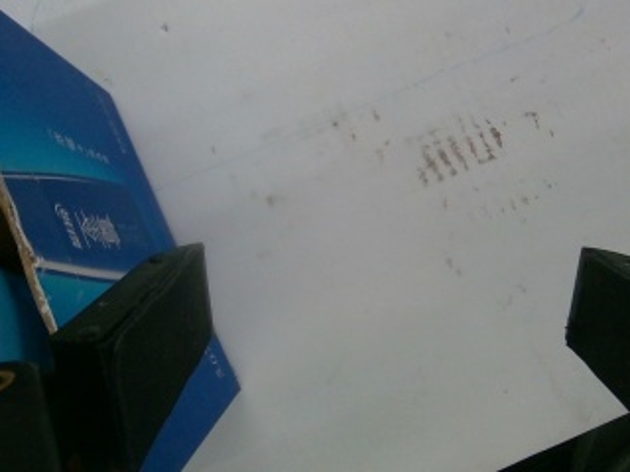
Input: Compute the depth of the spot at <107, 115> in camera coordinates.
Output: 312 mm
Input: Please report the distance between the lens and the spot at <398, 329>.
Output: 322 mm
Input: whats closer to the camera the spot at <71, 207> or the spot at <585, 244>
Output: the spot at <71, 207>
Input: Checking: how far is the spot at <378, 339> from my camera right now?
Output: 322 mm
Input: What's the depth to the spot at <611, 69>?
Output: 320 mm
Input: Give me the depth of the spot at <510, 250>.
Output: 319 mm
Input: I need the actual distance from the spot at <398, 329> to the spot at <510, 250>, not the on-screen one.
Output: 106 mm
